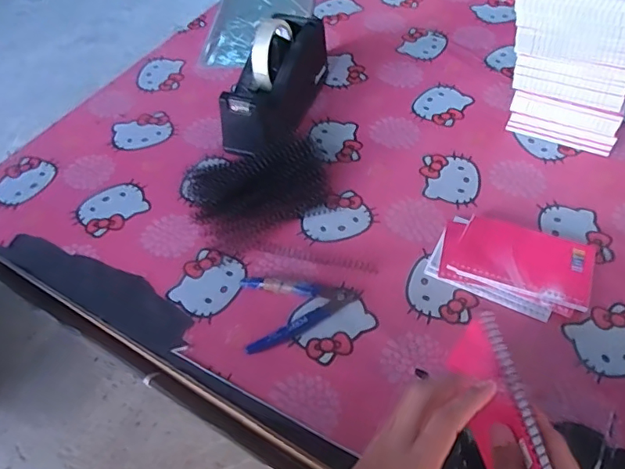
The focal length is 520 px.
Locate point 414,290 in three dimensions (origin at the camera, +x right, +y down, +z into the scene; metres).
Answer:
(0.109, 0.060, 0.543)

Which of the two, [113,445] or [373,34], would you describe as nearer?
[373,34]

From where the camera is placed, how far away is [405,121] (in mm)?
710

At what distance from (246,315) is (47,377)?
1236mm

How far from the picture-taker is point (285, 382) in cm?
49.6

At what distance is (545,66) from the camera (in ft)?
2.000

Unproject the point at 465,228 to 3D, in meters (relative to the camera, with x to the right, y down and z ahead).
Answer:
(0.175, -0.007, 0.576)

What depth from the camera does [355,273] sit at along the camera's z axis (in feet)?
1.858

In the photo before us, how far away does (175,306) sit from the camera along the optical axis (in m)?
0.557

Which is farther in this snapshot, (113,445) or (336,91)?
(113,445)

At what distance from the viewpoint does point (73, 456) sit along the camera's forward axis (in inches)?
51.18

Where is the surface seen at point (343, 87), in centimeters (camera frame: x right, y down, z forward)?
(4.8, -22.1, 77.2)

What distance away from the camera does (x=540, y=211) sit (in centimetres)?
59.2

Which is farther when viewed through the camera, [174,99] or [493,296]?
[174,99]

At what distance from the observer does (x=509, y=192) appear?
2.023 feet

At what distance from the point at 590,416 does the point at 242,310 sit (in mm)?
348

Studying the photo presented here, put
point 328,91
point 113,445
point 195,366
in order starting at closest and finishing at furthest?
point 195,366 < point 328,91 < point 113,445

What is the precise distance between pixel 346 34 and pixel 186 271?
50.3 cm

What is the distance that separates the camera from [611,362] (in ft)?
1.556

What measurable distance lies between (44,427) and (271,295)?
3.797 ft

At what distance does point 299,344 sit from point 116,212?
0.982 feet

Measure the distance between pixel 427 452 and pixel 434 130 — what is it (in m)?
0.470

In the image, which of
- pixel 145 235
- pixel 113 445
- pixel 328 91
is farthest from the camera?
pixel 113 445
